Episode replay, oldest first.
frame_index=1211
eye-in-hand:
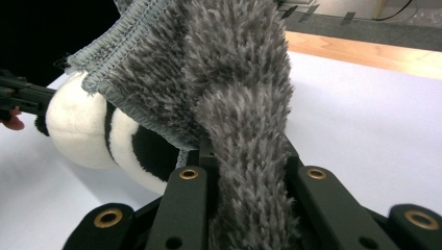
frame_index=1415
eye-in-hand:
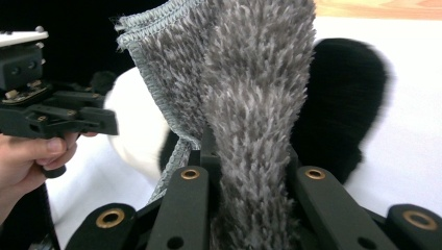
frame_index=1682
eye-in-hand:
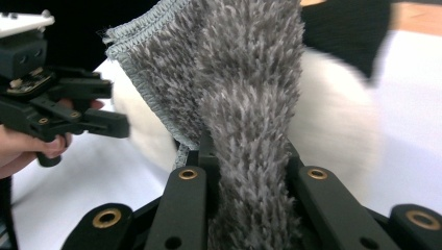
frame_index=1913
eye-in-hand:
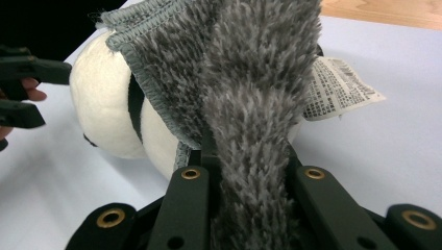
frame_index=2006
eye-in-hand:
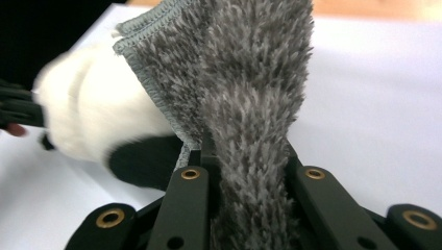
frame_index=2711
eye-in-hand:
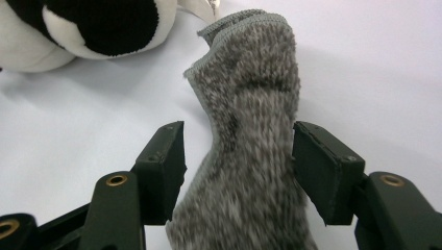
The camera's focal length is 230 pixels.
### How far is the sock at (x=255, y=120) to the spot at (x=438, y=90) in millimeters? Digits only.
146

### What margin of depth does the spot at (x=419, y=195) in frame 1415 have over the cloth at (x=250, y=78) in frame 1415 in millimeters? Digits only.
101

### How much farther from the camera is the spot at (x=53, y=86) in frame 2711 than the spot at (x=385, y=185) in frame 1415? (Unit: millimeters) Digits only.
63

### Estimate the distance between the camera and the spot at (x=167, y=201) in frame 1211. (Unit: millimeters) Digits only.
62

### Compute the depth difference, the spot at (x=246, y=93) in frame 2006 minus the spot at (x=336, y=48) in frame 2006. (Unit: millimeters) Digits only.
-159

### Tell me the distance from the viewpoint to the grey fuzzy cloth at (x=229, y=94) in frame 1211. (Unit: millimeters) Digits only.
81

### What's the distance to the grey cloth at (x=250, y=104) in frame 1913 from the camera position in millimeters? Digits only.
77

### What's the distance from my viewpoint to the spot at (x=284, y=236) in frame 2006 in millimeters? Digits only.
65

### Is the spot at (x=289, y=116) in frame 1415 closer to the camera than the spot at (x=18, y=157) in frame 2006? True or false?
True

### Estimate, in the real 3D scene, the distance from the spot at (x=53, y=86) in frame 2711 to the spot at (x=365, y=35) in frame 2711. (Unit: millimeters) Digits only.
322

